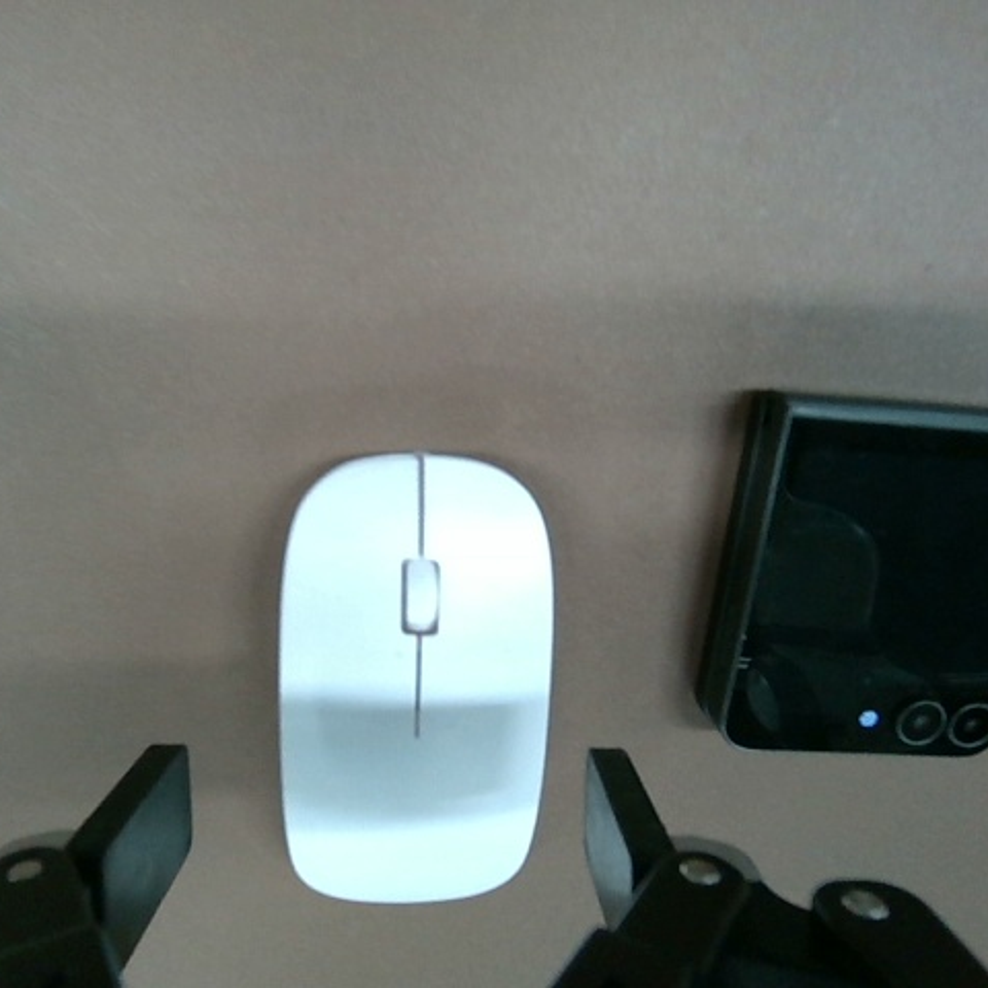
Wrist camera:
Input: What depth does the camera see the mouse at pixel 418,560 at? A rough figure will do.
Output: 16 cm or so.
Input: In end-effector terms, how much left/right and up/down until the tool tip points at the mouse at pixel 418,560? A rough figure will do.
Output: About 1 cm to the right and 5 cm up.
